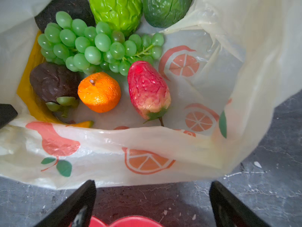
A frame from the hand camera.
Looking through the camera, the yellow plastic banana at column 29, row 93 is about 17.9 centimeters away.
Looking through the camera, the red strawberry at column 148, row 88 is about 14.8 centimeters away.
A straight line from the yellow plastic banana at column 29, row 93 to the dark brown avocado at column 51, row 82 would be 4.3 centimeters long.
